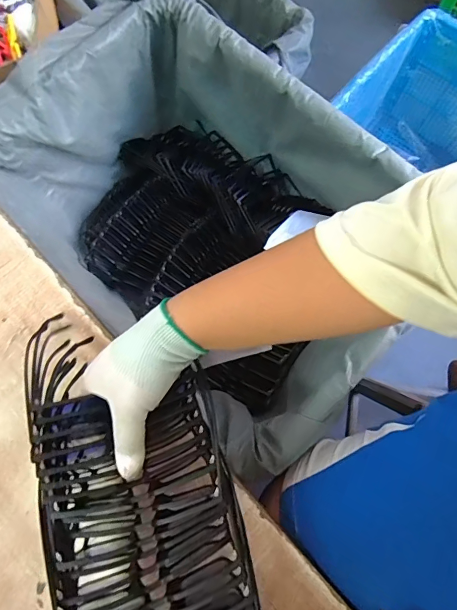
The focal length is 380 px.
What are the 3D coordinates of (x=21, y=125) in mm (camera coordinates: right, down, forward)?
(-326, -286, 582)

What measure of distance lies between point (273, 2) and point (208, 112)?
1.759ft

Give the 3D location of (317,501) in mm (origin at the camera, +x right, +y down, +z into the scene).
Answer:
(96, 208, 436)

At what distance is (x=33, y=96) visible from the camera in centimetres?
57.3

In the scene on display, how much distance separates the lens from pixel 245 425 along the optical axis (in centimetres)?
50.6

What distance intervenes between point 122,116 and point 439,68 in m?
1.039

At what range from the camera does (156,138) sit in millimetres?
818

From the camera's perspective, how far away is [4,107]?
0.569 m

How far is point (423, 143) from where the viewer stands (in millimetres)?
1317

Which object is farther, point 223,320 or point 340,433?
point 340,433

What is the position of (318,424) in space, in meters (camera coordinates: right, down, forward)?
(0.104, 0.134, 0.458)

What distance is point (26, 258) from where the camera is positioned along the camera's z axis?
481 mm

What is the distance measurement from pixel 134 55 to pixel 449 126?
3.634 feet

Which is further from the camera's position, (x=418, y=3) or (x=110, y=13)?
(x=418, y=3)

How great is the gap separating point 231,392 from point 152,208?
39.8 centimetres

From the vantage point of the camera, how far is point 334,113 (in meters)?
0.543

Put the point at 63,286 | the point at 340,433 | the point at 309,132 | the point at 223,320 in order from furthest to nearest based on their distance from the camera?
the point at 340,433 → the point at 309,132 → the point at 63,286 → the point at 223,320

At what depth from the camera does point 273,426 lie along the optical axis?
46.1 centimetres

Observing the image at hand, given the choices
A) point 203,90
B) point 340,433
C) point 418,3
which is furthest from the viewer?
point 418,3

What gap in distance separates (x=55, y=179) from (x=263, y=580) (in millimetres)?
718

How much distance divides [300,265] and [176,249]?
486 mm

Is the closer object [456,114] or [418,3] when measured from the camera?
[456,114]

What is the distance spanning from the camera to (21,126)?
58.2 centimetres
